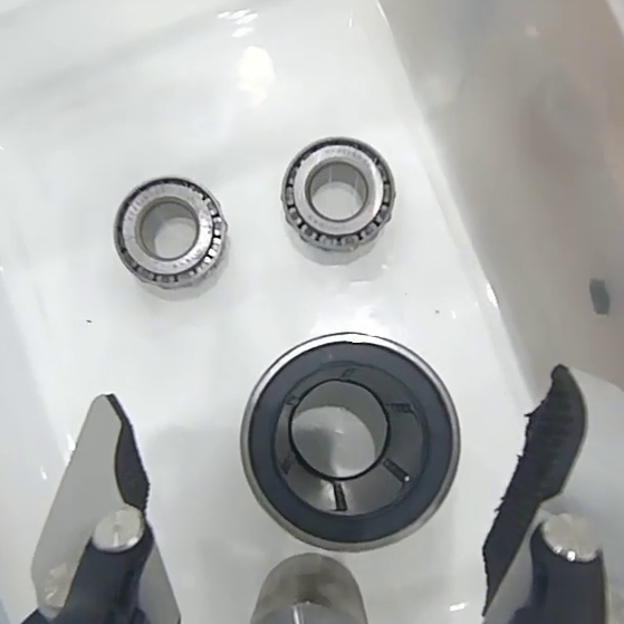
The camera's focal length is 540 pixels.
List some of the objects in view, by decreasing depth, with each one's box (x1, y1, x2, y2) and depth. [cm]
1. silver roller bearing: [282, 138, 395, 252], 18.7 cm
2. silver roller bearing: [115, 179, 227, 289], 18.5 cm

